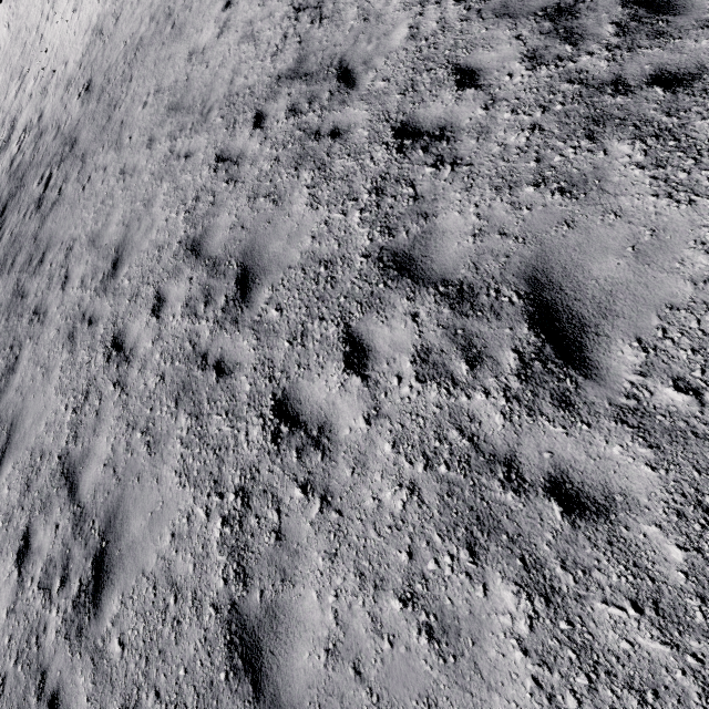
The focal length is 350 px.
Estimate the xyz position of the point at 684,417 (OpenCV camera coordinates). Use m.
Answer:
(2.31, 0.44, 2.49)

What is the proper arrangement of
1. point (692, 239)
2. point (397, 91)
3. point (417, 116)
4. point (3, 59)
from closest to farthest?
point (692, 239)
point (417, 116)
point (397, 91)
point (3, 59)

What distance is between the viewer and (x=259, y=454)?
3977mm

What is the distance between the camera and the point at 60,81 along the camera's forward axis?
16.6 metres

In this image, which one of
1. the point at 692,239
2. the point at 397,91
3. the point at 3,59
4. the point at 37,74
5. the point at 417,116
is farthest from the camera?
the point at 3,59

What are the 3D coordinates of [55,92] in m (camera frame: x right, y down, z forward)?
(-13.75, -12.07, 16.33)

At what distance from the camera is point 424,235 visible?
4.11 metres

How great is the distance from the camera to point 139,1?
14680 millimetres

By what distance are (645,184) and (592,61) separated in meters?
1.90

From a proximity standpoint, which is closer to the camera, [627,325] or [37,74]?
[627,325]

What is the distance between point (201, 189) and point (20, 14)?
152ft

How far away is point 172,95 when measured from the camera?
968 cm

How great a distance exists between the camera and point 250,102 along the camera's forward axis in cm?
741

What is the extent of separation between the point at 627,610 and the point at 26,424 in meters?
8.99

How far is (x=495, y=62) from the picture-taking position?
15.2 ft

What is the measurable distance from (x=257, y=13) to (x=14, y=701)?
13597 mm

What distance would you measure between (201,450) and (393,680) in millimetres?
3070

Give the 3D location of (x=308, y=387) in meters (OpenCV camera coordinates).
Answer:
(-0.52, 0.37, 4.03)

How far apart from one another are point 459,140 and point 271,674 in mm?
5954

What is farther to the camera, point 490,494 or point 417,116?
point 417,116

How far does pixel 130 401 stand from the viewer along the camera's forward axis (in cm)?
541

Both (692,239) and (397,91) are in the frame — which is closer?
(692,239)

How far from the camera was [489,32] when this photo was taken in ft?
16.1
